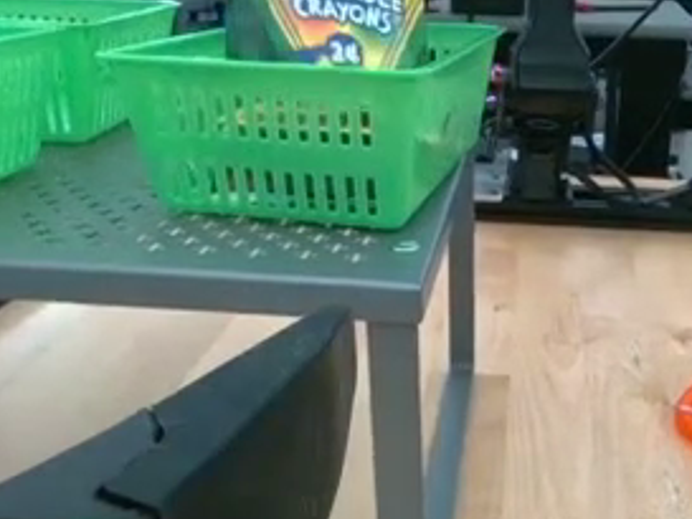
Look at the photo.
The z-distance from the camera to the surface at (569, 373) is 49.7 cm.
The z-distance from the camera to the surface at (214, 100) is 29.1 cm.
Weighing the surface at (204, 459) against the surface at (629, 112) for camera distance, the nearer is the surface at (204, 459).
